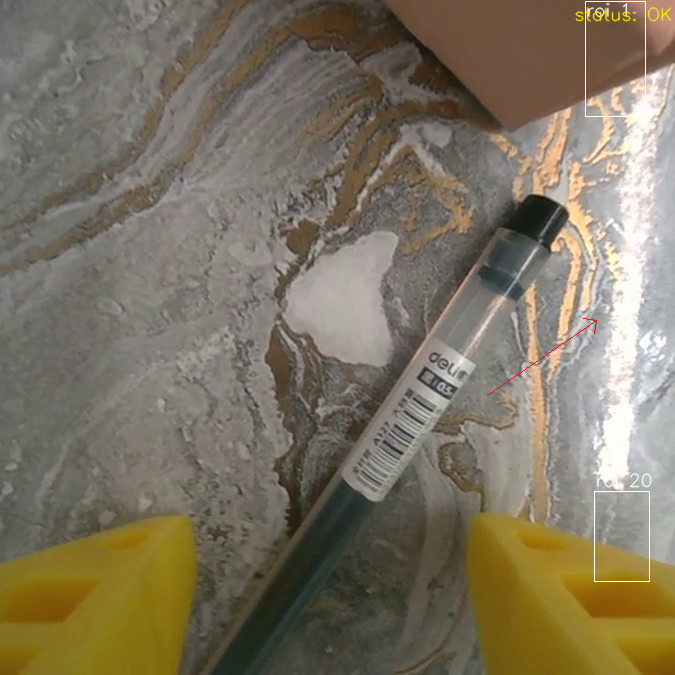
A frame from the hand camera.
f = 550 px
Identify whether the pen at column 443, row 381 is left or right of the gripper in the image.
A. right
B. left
A. right
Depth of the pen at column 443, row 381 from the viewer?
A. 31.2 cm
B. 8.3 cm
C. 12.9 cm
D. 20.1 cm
B. 8.3 cm
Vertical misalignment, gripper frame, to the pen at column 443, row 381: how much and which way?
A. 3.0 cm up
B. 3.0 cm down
A. 3.0 cm up
